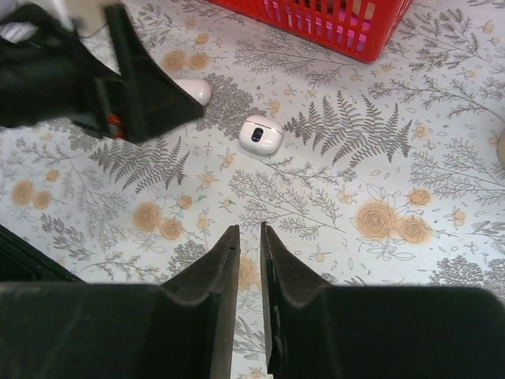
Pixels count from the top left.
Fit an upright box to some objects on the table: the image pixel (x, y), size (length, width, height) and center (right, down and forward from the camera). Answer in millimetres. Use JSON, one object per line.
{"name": "white computer mouse", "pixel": [259, 135], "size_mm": [53, 45, 24], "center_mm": [12, -66, 396]}

